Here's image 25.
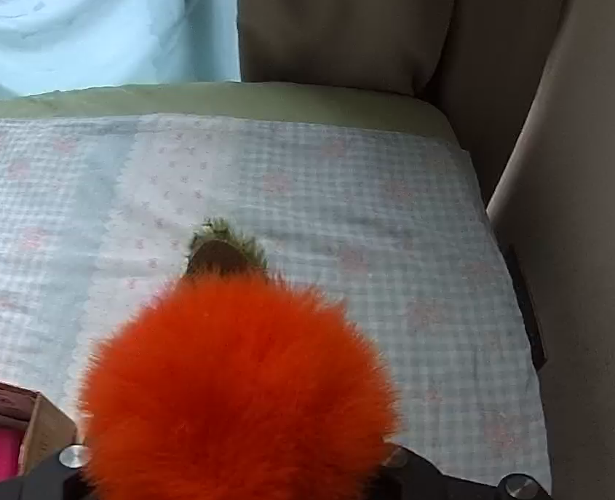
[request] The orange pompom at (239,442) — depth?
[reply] 7 cm
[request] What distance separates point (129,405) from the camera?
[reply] 7 cm
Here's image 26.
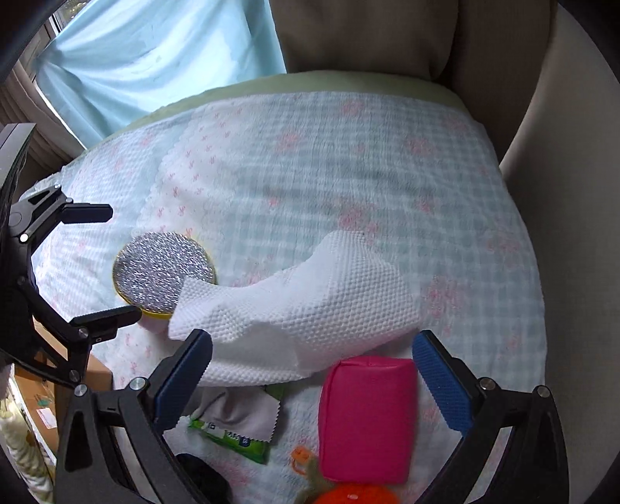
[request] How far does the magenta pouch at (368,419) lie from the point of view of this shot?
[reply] 14 cm
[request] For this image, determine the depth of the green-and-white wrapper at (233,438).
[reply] 17 cm
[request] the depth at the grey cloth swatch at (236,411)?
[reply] 17 cm
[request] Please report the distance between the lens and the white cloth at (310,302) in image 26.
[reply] 18 cm
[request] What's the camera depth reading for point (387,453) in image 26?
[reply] 13 cm
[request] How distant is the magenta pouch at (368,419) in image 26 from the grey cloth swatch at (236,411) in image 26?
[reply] 11 cm
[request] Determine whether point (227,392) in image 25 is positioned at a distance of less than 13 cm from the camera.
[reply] Yes
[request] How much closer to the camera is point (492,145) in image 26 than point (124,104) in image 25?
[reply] 47 cm
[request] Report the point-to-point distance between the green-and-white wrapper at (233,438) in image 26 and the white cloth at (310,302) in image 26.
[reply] 15 cm
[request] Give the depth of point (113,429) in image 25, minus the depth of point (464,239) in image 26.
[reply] -15 cm
